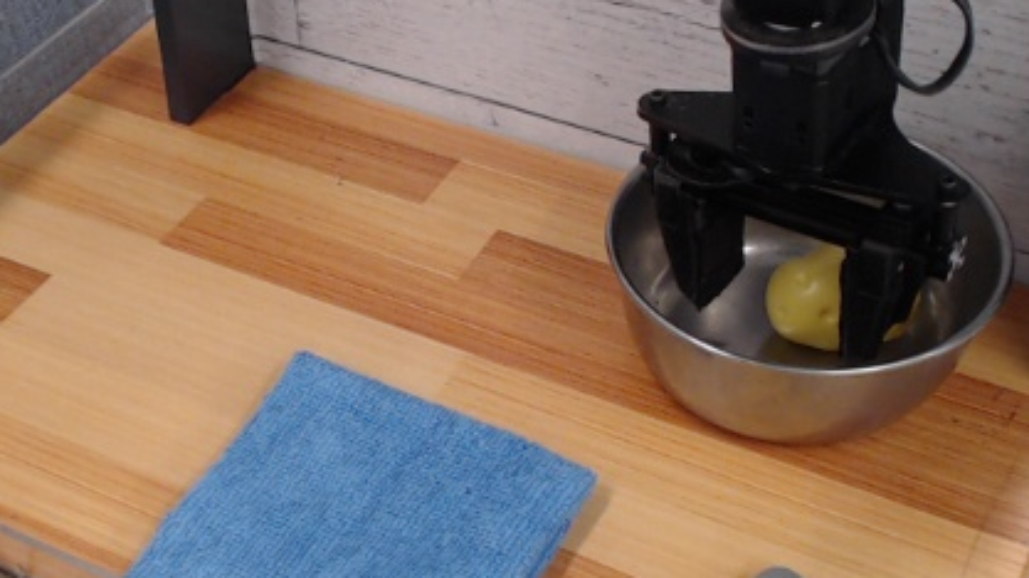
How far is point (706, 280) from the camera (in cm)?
47.8
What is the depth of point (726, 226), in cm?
47.4
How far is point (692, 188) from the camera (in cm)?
44.8
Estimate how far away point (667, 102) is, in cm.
45.0
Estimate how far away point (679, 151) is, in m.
0.451
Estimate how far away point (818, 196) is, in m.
0.438
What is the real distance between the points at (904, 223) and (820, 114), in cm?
4.0
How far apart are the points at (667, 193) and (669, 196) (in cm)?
0.1
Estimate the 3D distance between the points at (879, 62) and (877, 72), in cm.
0.3
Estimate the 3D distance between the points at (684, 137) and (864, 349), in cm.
8.2
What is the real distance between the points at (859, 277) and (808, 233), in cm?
2.4
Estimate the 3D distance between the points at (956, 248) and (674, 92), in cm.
9.6
